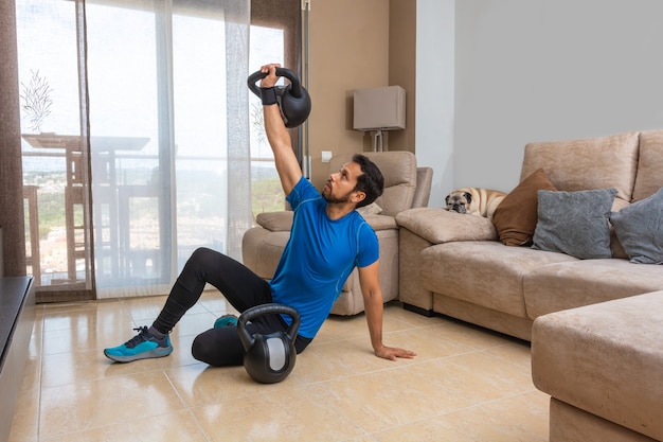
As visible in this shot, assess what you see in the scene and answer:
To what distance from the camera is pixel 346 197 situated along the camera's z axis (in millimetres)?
2121

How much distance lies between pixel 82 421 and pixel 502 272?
1.87 m

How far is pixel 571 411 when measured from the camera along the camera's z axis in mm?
1292

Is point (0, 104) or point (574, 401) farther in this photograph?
point (0, 104)

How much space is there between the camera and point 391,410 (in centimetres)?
183

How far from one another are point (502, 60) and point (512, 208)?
168cm

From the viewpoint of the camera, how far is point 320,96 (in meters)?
4.60

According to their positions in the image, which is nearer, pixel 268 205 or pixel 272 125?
pixel 272 125

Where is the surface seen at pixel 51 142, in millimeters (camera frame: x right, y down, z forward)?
(-1895, -530, 3576)

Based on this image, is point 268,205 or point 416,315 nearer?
point 416,315

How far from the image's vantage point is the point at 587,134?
361cm

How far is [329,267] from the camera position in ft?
6.97

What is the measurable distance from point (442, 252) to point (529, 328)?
62cm

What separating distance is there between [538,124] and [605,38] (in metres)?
0.71

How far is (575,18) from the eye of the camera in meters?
3.65

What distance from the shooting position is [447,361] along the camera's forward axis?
92.4 inches

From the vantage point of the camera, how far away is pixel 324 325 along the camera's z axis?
9.70ft

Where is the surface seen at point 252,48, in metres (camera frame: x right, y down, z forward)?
(-0.63, -1.38, 4.21)

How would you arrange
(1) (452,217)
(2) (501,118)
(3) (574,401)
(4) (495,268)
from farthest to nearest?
(2) (501,118) → (1) (452,217) → (4) (495,268) → (3) (574,401)

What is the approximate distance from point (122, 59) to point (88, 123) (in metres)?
0.50

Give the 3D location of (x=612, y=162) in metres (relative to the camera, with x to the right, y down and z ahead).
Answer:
(1.49, -0.31, 2.80)

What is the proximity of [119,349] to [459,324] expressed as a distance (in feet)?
5.84

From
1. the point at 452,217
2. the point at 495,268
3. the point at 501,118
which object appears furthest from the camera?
the point at 501,118
